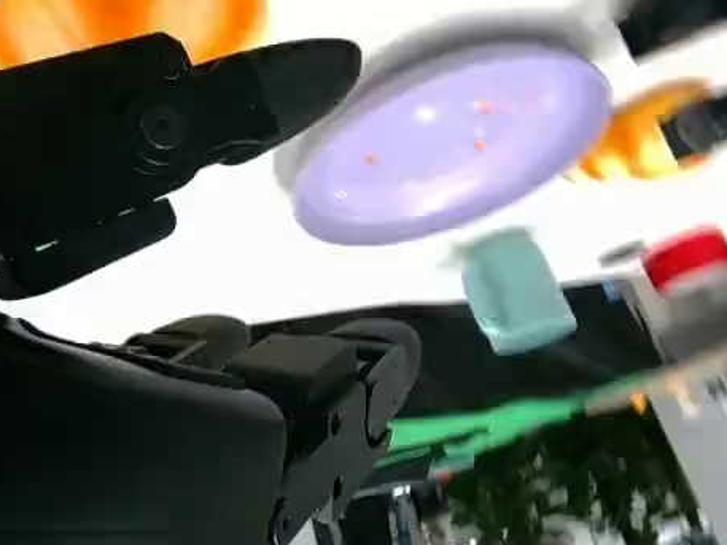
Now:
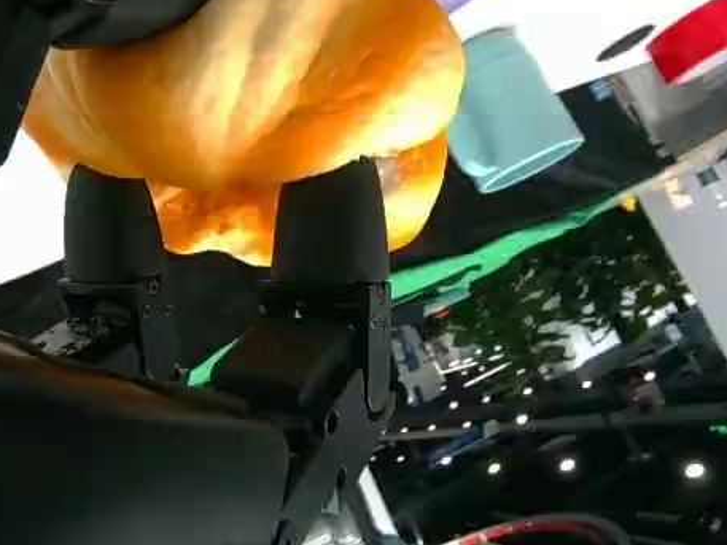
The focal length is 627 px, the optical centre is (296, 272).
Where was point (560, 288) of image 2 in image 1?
[567, 481]
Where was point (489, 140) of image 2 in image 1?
[500, 304]
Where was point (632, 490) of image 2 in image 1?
out of view
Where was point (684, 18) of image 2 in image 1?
[667, 237]
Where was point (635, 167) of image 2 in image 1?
[634, 360]
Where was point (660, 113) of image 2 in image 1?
[670, 322]
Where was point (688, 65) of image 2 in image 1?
[671, 276]
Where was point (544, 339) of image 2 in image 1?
[547, 534]
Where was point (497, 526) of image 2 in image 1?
out of view
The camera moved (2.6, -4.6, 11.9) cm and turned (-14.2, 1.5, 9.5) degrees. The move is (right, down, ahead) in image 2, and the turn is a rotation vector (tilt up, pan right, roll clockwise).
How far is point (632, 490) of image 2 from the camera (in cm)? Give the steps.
In image 1: out of view, so can't triangulate
Depth ≈ 414.2 cm
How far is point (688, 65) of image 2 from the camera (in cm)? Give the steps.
In image 1: (671, 276)
Lens distortion: small
Corrected for the turn = (671, 276) rotated by (14.2, -1.5, -9.5) degrees = (647, 56)
Shift in x = 647 - 688 = -41 px
Pixels from centre = 647 - 296 = 351 px
Depth = (focal length · move right - pixels from centre · move ahead) / shift = (627 · 2.6 - 351 · 11.9) / (-41) = (1630.2 - 4176.9) / (-41) = -2546.7 / (-41) = 62.1 cm
